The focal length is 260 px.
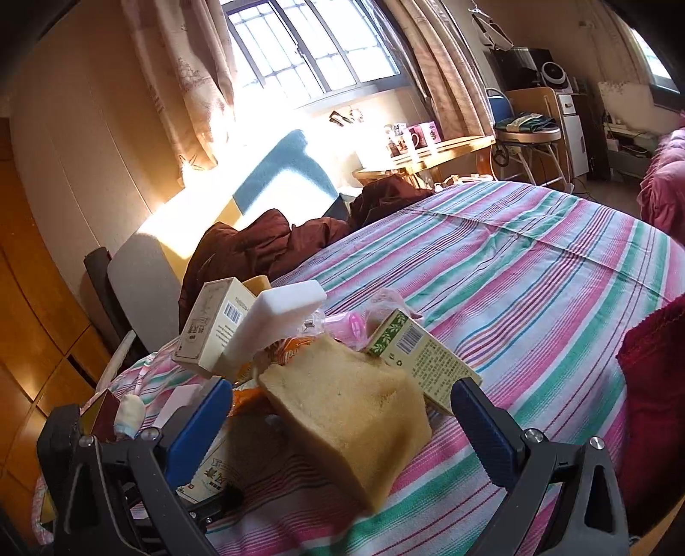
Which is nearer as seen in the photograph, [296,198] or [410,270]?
[410,270]

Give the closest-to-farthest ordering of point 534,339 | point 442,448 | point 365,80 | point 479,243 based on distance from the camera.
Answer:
point 442,448 < point 534,339 < point 479,243 < point 365,80

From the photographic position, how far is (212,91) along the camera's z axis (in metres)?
0.752

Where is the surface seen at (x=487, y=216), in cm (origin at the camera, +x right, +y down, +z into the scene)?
(23.2, -13.3, 35.6)

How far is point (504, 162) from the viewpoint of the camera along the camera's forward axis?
1236mm

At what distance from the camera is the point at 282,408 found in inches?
5.13

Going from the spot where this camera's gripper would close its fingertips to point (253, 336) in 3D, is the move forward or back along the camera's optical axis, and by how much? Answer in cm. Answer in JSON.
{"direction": "forward", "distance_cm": 6.7}

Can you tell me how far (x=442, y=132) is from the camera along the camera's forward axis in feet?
3.911

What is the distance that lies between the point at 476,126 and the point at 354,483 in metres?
1.638

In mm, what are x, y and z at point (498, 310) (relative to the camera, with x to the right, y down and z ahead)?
(144, 9, 210)

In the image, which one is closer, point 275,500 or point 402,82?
point 275,500

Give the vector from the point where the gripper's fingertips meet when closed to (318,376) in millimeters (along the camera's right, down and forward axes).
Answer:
(-14, 5, 10)

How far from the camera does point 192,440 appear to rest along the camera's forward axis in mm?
70

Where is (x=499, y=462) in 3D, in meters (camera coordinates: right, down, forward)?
(0.051, 0.052, 0.062)

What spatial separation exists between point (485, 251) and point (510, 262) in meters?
0.044

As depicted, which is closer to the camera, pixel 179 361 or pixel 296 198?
pixel 179 361

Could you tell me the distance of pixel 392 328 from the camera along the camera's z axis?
0.483ft

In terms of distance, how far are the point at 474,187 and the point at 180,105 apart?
4.004 ft

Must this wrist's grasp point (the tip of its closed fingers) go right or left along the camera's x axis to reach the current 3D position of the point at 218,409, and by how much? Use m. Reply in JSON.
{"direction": "left", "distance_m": 0.051}

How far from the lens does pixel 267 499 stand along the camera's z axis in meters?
0.145

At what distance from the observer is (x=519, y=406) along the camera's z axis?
0.133m

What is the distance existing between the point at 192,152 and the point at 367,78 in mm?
1054

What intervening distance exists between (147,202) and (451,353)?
1.464 meters

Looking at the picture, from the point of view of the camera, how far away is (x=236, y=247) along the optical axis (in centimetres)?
44.4

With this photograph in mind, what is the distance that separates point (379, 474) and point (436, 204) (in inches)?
19.38

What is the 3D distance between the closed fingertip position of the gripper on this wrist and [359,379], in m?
0.009

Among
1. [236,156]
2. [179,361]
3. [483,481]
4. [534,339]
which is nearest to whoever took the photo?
[483,481]
